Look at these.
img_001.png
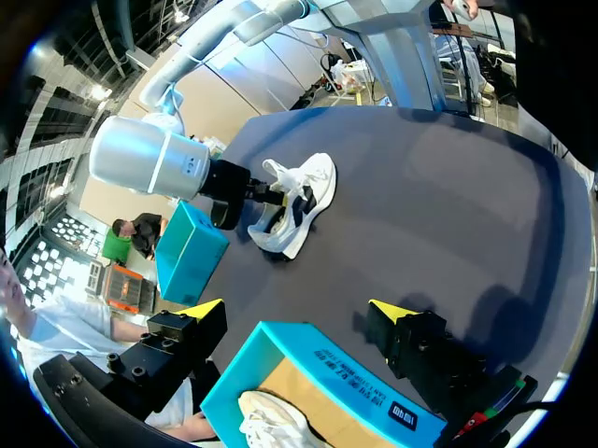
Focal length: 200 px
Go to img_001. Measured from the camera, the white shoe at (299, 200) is forty-three centimetres away.
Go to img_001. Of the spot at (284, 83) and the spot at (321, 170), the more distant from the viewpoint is the spot at (284, 83).
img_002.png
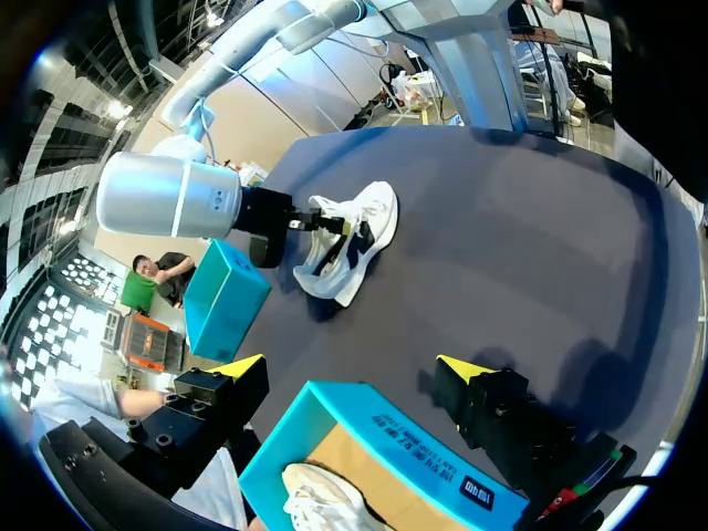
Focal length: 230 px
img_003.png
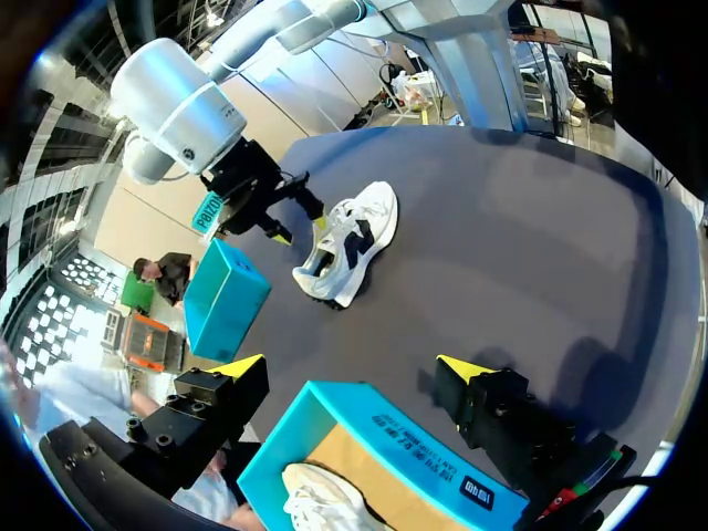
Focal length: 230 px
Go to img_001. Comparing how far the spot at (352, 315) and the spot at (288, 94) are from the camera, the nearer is the spot at (352, 315).
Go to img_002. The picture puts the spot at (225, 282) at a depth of fifty-five centimetres.
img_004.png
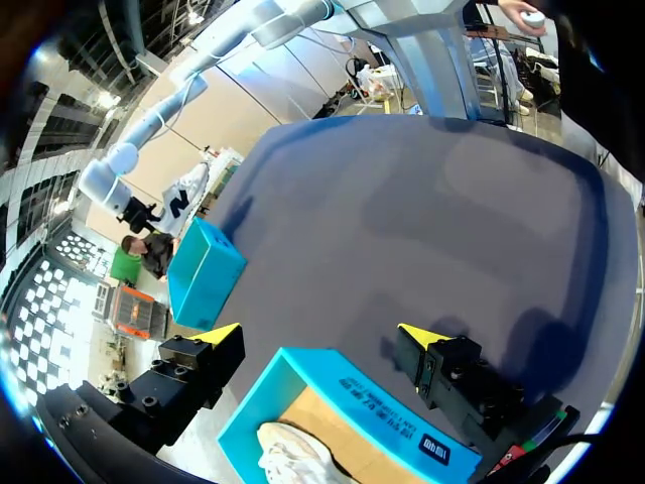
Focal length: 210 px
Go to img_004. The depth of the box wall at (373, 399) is twenty-four centimetres.
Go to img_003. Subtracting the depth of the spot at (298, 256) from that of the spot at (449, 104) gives one hundred seven centimetres.
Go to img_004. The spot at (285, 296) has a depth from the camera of fifty centimetres.
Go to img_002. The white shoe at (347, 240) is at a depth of forty-two centimetres.
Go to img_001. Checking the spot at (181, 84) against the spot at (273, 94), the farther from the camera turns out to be the spot at (273, 94).
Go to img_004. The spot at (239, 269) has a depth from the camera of sixty-four centimetres.
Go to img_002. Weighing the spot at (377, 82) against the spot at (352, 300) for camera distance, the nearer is the spot at (352, 300).
